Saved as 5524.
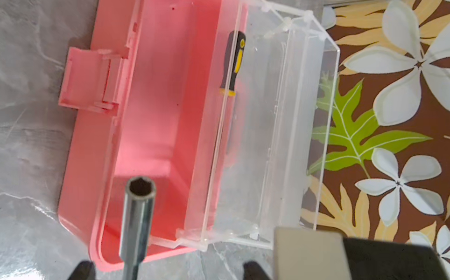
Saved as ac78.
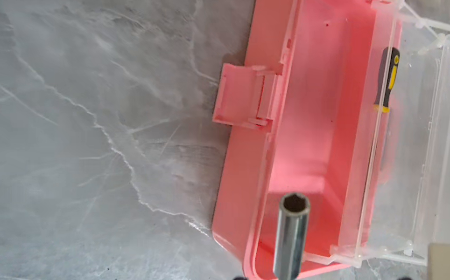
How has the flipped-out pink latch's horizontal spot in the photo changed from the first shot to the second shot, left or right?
right
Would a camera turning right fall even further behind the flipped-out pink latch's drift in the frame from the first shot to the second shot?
no
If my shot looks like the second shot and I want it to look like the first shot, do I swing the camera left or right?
right
